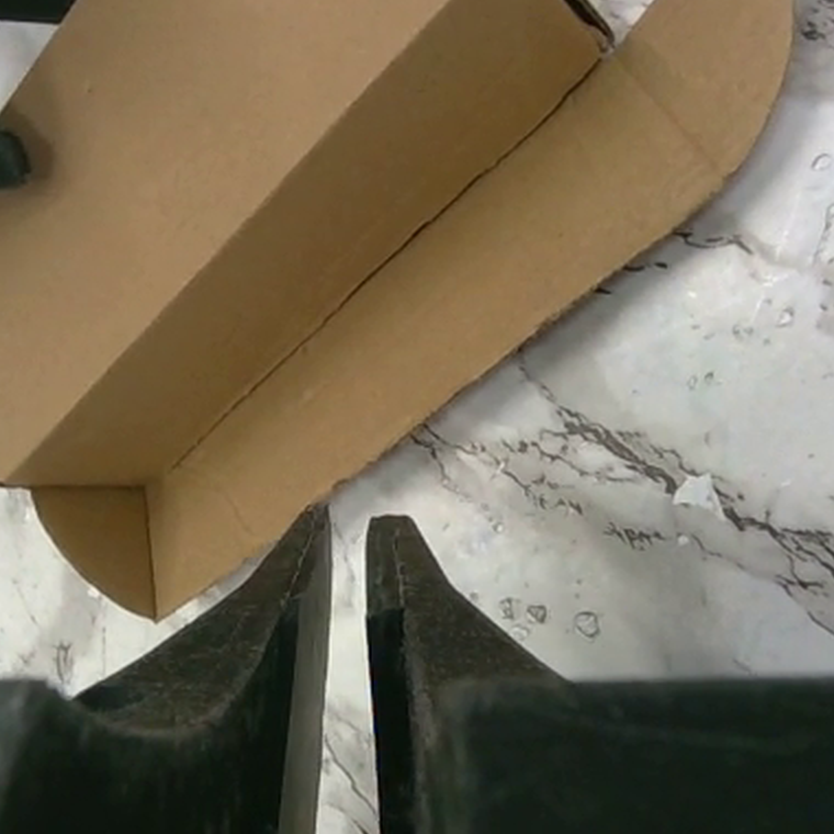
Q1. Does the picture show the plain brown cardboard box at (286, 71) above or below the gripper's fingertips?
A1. Above.

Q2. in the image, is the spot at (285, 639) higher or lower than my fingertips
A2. Lower.

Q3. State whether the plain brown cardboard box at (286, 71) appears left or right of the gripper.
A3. Left.

